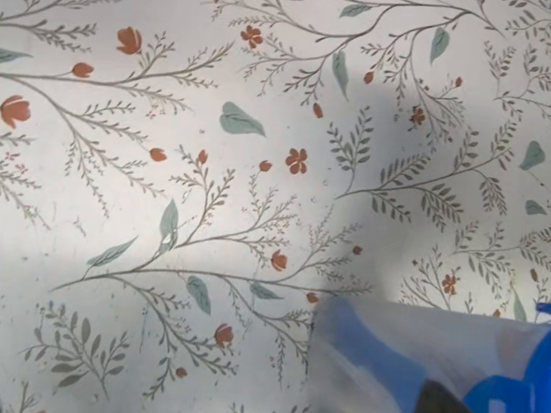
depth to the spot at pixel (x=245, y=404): 282 mm.
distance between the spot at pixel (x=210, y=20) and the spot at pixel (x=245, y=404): 215 mm.
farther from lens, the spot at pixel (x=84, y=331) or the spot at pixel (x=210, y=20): The spot at pixel (x=210, y=20).
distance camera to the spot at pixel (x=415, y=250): 347 mm.
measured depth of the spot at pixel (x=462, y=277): 367 mm.
